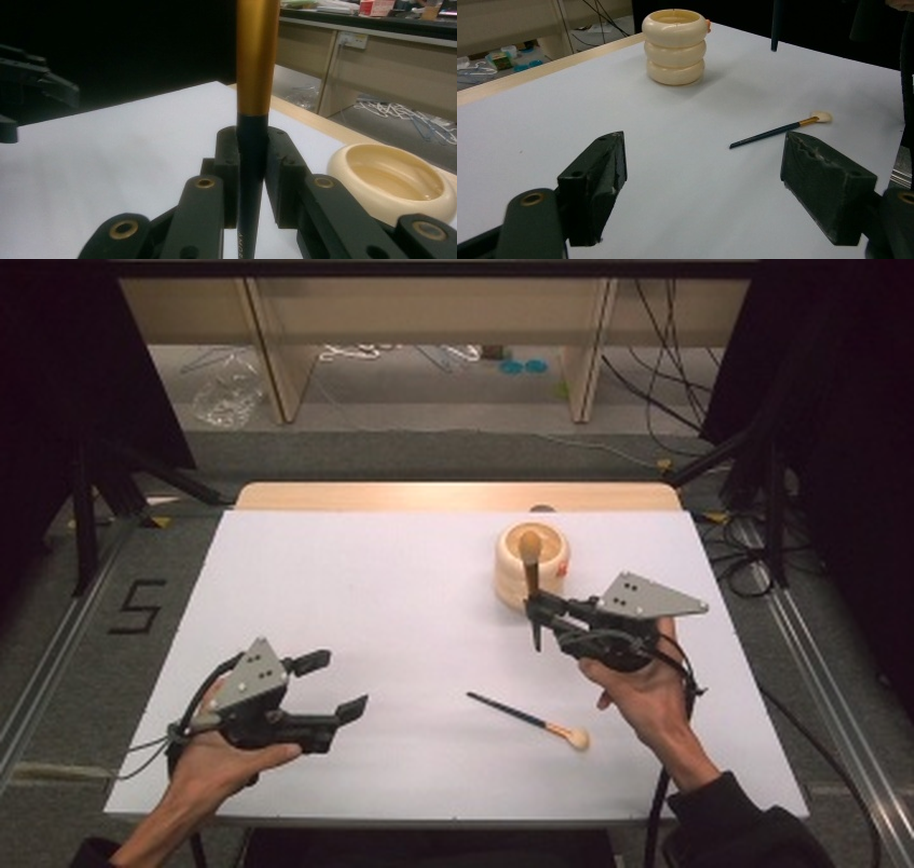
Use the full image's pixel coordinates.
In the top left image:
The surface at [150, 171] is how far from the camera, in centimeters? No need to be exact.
35

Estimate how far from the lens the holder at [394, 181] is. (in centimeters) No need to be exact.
25

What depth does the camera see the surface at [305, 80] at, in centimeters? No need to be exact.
230

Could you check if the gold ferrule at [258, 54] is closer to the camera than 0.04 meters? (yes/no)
No.

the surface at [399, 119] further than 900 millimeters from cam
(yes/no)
Yes.

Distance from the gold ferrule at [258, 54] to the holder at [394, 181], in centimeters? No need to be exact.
26

